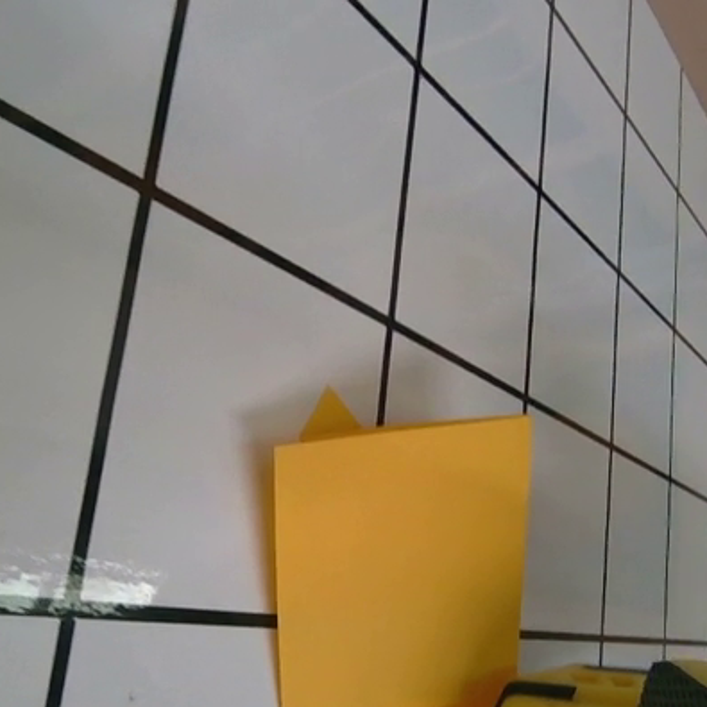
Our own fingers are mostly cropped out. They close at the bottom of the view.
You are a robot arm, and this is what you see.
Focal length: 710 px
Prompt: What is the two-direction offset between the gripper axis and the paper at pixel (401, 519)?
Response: 3.1 cm right, 4.1 cm down

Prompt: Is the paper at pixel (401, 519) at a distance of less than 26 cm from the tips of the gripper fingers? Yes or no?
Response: yes

